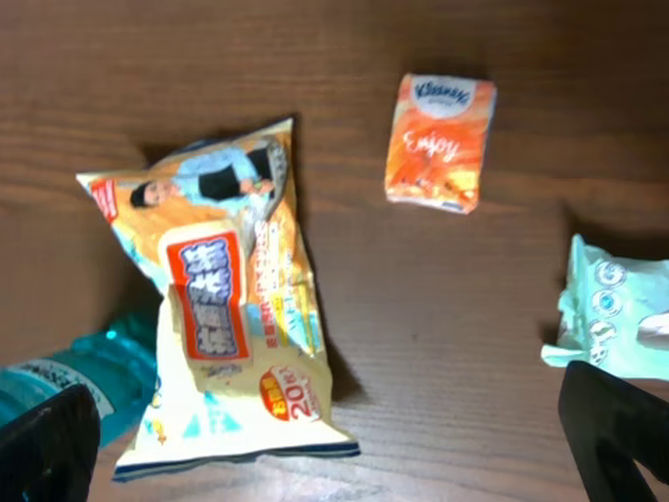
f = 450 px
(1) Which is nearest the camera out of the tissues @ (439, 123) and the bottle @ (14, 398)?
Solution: That would be the bottle.
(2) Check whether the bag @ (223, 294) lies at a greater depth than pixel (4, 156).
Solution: No
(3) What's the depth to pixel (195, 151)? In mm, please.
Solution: That's 267 millimetres.
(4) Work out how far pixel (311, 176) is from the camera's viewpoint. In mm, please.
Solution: Its depth is about 294 millimetres.
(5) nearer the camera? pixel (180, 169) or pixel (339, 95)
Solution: Pixel (180, 169), by the look of it.
